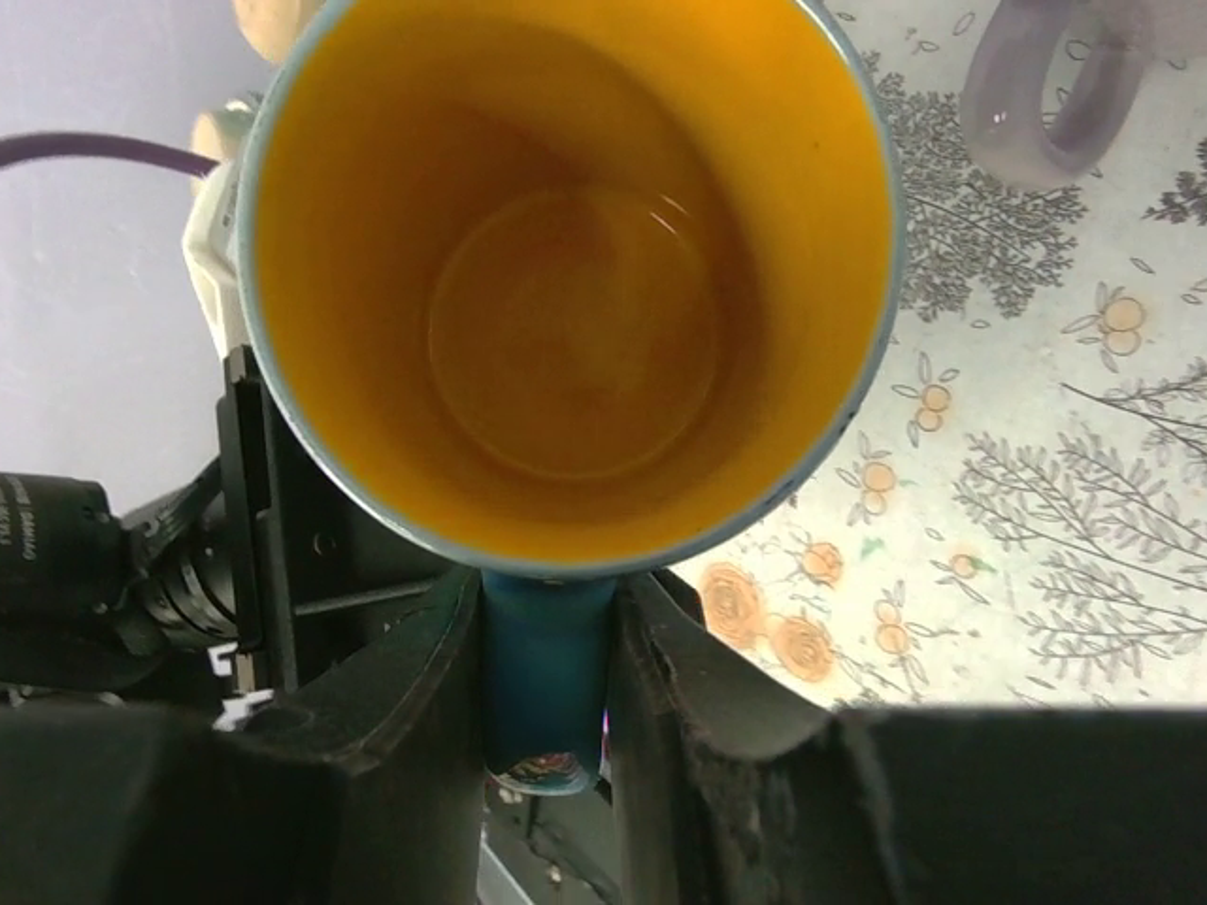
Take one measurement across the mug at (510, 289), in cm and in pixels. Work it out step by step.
Real size ≈ 8.4 cm
Endpoints: (240, 289), (896, 289)
Size in pixels = 896 − 240 = 656 px
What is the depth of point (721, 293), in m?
0.154
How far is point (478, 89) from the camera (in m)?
0.132
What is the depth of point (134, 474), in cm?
69.5
